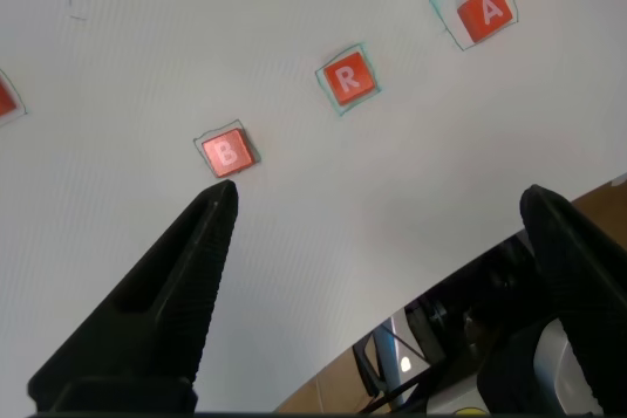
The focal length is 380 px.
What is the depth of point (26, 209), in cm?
29.2
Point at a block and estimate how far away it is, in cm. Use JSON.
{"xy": [230, 157], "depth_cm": 28.5}
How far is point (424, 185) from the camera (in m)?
0.318
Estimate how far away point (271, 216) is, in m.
0.310
